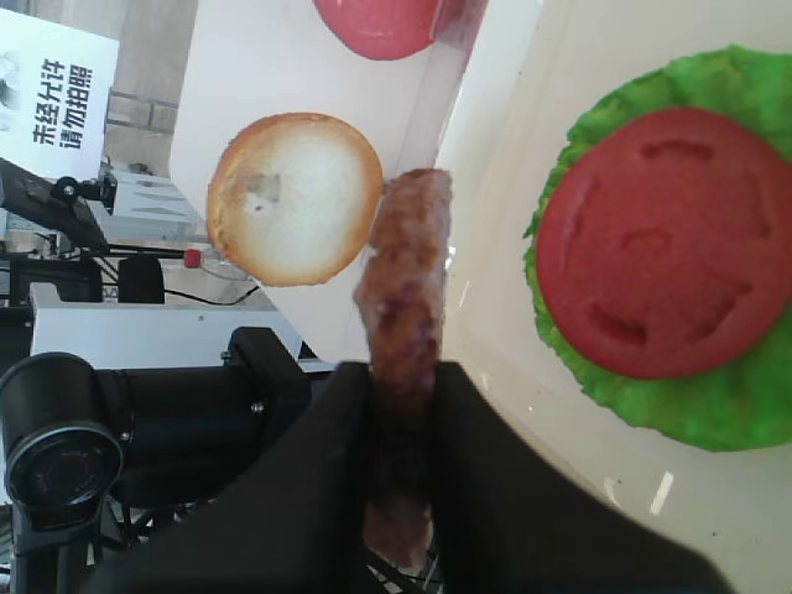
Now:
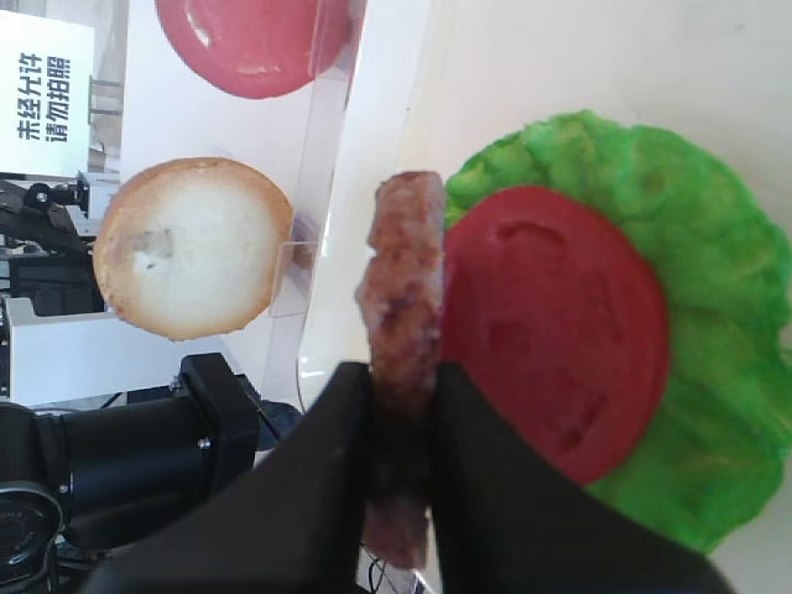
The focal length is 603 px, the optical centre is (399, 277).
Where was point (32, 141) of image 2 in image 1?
[46, 146]
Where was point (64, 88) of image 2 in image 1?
[84, 96]
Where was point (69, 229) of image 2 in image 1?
[93, 224]
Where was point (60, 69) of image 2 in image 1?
[81, 78]
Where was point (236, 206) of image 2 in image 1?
[337, 161]
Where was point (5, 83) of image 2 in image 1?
[26, 87]
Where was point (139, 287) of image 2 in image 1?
[246, 227]
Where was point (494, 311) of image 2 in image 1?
[631, 224]
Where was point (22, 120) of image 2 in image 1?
[39, 124]
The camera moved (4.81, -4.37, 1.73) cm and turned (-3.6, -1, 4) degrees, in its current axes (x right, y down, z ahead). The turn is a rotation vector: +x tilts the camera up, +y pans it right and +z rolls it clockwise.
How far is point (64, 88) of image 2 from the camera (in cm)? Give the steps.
Match in image 1: (84, 96)
Lens distortion: small
Without the rotation = (84, 96) rotated by (3.6, 1, -4) degrees = (78, 78)
Shift in x = 78 - 64 = 14 px
Pixels from centre = 78 - 399 = -321 px
Depth = (focal length * move right - pixels from centre * move ahead) / shift = (603 * 4.81 - (-321) * 1.73) / 14 = (2900.43 - (-555.33)) / 14 = 3455.76 / 14 = 246.8 cm
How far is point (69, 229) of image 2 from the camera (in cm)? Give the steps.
Match in image 1: (93, 224)
Lens distortion: small
Without the rotation = (93, 224) rotated by (3.6, 1, -4) degrees = (100, 207)
Shift in x = 100 - 69 = 31 px
Pixels from centre = 100 - 399 = -299 px
Depth = (focal length * move right - pixels from centre * move ahead) / shift = (603 * 4.81 - (-299) * 1.73) / 31 = (2900.43 - (-517.27)) / 31 = 3417.7 / 31 = 110.2 cm
